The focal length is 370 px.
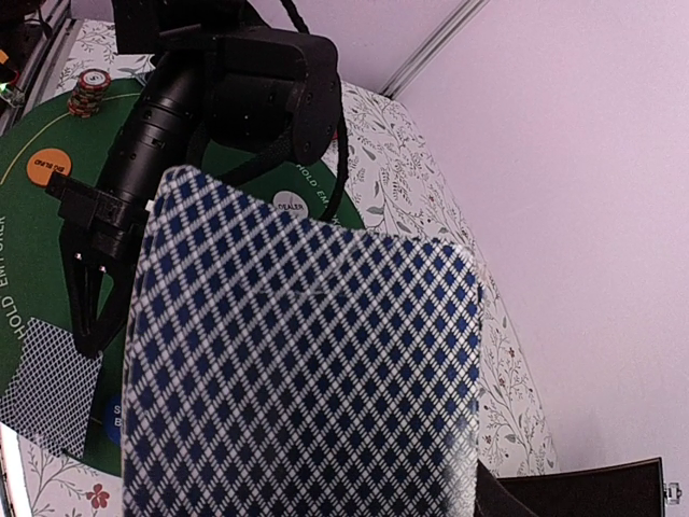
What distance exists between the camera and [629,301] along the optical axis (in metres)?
0.45

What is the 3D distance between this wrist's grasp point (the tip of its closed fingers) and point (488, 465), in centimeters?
43.7

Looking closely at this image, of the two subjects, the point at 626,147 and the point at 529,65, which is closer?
the point at 626,147

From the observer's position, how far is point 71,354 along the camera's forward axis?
211mm

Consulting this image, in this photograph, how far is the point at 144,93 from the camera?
18.0cm

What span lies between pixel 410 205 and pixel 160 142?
0.47 m

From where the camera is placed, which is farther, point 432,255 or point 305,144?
point 305,144

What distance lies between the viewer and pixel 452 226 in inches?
25.59

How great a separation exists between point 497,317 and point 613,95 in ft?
1.43

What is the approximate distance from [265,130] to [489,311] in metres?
0.53

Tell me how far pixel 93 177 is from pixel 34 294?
13.5cm

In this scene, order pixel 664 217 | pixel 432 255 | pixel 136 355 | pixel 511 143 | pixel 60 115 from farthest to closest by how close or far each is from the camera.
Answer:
pixel 511 143, pixel 664 217, pixel 60 115, pixel 432 255, pixel 136 355

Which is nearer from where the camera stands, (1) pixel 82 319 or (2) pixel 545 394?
(1) pixel 82 319

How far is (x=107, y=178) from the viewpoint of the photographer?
174 mm

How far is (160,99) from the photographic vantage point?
0.18 meters

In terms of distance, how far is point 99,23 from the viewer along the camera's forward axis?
1.312 ft

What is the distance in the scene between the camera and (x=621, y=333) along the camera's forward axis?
18.04 inches

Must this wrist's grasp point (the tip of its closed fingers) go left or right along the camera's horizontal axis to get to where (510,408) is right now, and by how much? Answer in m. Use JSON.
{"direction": "right", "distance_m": 0.254}

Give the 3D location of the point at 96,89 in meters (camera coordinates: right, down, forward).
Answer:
(-0.271, -0.180, 0.304)

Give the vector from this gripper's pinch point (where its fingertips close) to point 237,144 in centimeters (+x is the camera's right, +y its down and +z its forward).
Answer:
(-6.1, -11.3, 9.4)

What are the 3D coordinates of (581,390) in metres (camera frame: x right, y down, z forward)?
(0.395, 0.225, 0.501)

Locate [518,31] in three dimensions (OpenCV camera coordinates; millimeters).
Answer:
(341, -446, 578)

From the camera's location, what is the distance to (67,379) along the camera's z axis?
7.76 inches

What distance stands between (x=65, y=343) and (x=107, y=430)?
7.3cm

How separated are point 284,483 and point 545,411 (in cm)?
66.9

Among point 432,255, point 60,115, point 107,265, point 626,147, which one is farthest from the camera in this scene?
point 626,147

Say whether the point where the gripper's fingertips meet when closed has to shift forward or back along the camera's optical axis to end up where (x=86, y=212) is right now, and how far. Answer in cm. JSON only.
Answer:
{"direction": "forward", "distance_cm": 5.3}
